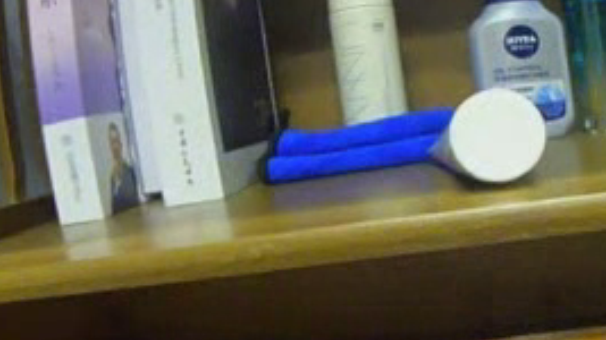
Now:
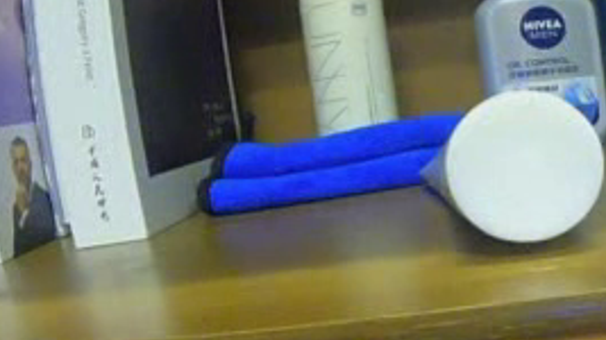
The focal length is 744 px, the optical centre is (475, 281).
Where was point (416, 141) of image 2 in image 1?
[425, 128]
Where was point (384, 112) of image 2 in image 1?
[397, 107]
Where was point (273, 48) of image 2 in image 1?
[306, 56]
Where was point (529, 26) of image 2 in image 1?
[511, 40]
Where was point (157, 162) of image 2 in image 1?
[229, 142]
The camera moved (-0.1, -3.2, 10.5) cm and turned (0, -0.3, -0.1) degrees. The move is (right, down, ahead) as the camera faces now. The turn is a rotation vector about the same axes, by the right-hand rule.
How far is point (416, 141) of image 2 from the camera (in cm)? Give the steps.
Match in image 1: (425, 128)
Lens distortion: too large to triangulate
Depth ≈ 32.0 cm
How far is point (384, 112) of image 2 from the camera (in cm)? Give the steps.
Match in image 1: (397, 107)
Lens distortion: too large to triangulate
Depth ≈ 37.3 cm
